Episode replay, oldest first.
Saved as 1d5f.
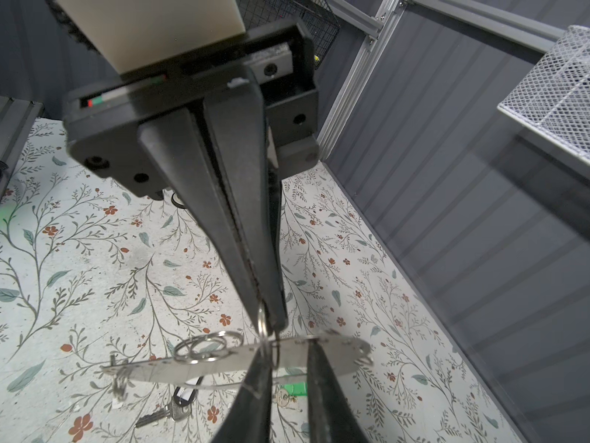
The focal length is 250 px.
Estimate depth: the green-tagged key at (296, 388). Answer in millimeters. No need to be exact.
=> 339
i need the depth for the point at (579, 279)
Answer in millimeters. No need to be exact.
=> 398
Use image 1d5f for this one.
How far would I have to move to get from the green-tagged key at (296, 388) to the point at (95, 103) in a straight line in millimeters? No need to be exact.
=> 362
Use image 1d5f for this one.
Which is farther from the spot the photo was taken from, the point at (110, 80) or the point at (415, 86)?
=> point at (415, 86)
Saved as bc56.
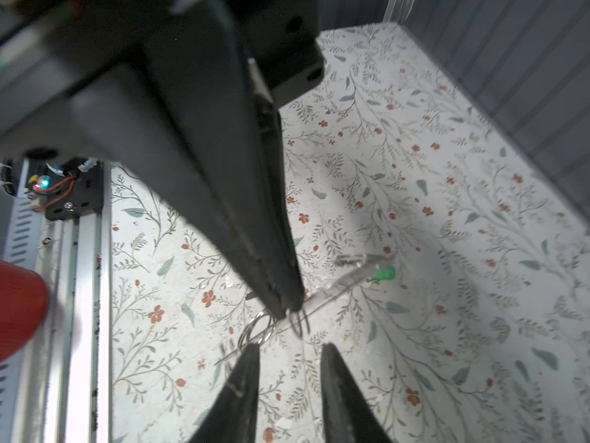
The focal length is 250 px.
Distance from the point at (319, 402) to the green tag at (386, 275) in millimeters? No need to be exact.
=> 169
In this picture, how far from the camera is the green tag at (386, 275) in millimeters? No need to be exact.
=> 349
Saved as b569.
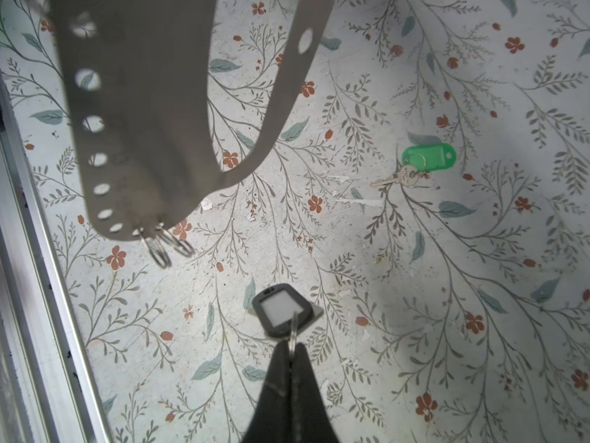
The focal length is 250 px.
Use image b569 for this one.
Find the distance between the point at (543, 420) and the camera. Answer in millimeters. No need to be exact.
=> 206
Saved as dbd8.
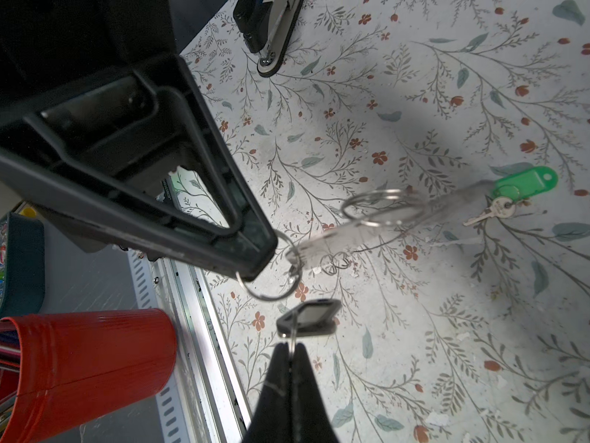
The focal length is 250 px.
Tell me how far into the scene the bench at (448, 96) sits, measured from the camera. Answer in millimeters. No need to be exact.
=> 269
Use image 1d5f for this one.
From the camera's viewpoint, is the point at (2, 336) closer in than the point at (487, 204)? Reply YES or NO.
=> YES.
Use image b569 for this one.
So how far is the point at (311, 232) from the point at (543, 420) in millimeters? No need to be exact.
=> 234
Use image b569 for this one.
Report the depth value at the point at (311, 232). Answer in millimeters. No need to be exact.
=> 223
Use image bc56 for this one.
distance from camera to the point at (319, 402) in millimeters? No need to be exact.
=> 281
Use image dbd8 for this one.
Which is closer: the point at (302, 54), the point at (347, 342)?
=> point at (347, 342)
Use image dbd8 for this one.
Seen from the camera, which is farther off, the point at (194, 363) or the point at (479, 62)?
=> point at (194, 363)
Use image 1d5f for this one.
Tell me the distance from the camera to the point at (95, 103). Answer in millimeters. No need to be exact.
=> 90
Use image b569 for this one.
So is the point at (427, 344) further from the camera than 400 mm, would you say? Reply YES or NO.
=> NO.
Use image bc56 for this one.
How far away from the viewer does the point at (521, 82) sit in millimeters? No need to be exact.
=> 477
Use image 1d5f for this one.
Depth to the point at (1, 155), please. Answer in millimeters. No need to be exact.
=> 392
